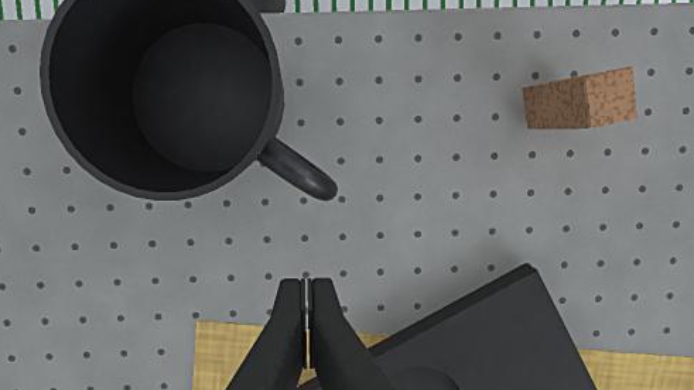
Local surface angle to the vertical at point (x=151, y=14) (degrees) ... 0
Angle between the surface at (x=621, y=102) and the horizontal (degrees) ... 0
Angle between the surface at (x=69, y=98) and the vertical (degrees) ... 0
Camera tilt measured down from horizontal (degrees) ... 81
